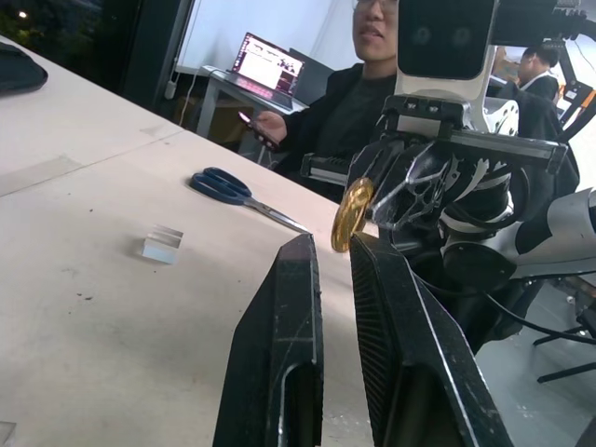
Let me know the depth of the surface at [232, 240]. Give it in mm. 404 millimetres from the camera.
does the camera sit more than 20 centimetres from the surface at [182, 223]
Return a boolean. True
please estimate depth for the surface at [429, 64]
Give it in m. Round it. Close to 0.16 metres.
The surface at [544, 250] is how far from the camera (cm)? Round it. Maybe 33 centimetres.
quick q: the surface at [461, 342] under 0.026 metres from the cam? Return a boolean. False
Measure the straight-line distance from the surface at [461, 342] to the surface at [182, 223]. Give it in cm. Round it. roughly 36 centimetres
